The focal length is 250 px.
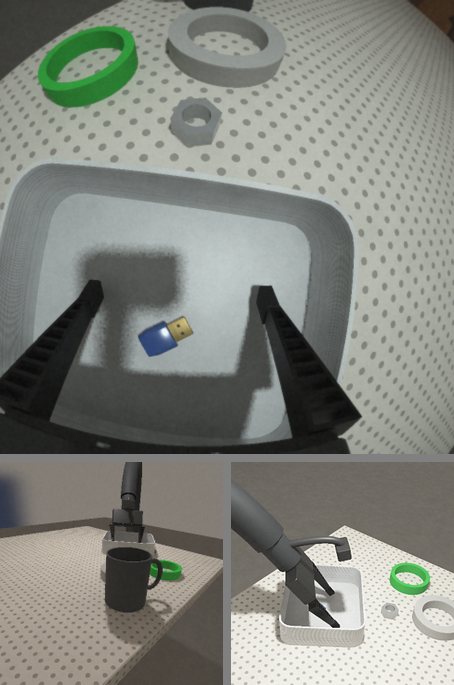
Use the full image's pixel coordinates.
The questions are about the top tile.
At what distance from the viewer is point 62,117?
0.538 feet

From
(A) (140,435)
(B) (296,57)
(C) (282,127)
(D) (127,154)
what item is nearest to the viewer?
(A) (140,435)

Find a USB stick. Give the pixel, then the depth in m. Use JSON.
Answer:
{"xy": [164, 336], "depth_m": 0.134}

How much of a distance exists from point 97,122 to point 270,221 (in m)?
0.15

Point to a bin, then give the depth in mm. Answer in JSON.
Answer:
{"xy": [169, 276], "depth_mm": 149}

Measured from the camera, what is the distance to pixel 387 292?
173mm

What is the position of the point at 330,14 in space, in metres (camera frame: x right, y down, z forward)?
(0.172, -0.323, 0.262)

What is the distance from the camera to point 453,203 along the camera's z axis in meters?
0.21

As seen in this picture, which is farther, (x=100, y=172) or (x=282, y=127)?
(x=282, y=127)

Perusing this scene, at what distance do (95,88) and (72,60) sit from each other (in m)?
0.08

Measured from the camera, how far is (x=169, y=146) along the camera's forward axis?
0.561 feet

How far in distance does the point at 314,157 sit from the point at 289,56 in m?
0.13

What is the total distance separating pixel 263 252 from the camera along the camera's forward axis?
0.529 ft

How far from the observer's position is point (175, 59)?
181 millimetres

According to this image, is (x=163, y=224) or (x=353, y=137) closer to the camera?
(x=163, y=224)

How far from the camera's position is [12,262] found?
10.3 centimetres

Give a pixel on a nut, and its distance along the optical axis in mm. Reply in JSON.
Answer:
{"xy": [196, 112], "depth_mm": 172}

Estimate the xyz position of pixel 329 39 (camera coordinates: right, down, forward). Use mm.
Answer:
(140, -239, 238)

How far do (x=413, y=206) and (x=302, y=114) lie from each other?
0.14 meters

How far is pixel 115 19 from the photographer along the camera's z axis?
20.0cm
